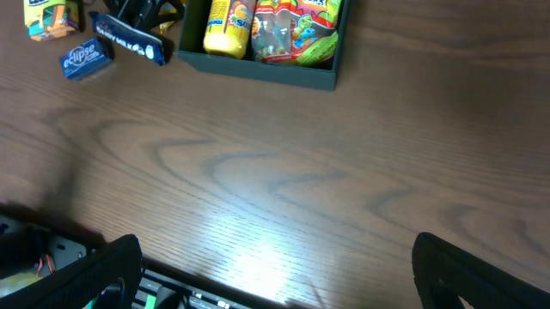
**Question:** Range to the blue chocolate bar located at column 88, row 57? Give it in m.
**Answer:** Estimated at 0.432 m.

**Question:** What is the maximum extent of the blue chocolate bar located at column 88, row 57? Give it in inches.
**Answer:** Estimated 3.2 in.

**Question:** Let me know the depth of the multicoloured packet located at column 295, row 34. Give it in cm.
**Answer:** I'd estimate 35.9 cm.

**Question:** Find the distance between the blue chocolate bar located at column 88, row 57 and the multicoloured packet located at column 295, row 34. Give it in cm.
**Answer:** Roughly 32.5 cm.

